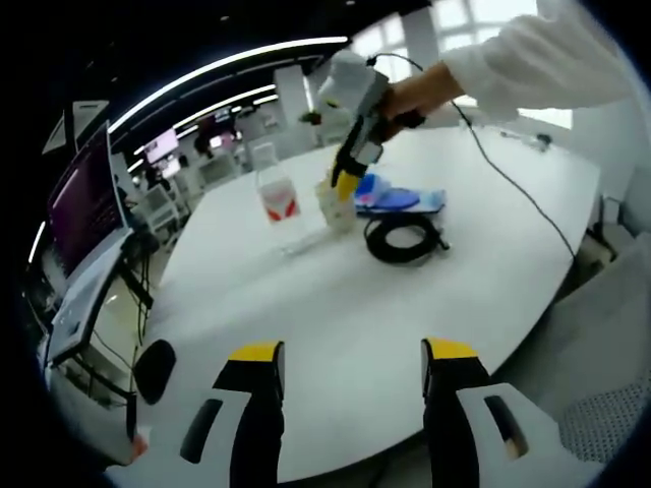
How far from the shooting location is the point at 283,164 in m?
0.956

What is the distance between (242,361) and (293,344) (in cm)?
14.1

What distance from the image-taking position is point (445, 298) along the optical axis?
8.91 inches

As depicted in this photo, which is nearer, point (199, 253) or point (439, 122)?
point (199, 253)

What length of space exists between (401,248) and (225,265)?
0.313 m

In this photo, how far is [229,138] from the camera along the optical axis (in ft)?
8.624

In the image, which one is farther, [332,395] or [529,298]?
[529,298]

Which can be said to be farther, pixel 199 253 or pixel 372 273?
pixel 199 253

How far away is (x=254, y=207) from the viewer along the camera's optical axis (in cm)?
56.1

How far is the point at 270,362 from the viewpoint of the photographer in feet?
0.280

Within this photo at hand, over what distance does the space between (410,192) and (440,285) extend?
25.6 centimetres

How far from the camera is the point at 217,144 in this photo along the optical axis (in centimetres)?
258.6

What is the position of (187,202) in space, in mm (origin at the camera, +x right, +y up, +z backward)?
(-2869, 855, -3025)

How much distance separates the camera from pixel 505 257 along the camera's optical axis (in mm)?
252

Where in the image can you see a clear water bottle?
(277, 195)

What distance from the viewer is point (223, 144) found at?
2.628m

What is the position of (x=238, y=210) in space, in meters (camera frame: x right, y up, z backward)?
(-0.321, 0.116, -0.571)

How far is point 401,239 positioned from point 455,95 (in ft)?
0.756
